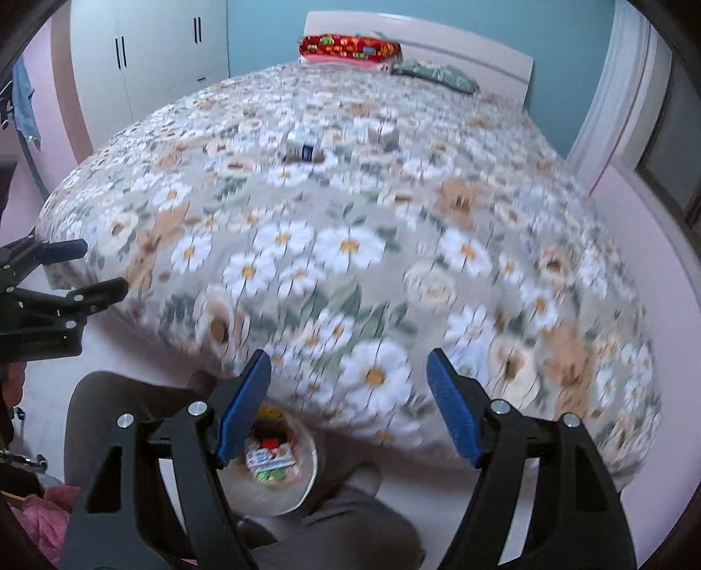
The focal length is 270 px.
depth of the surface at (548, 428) about 61 millimeters
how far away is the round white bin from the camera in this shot about 505 millimeters
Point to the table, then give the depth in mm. not in frame
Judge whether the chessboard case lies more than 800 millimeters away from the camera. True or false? not in this picture
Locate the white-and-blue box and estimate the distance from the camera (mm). (305, 149), 434 millimeters
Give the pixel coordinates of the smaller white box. (386, 134)
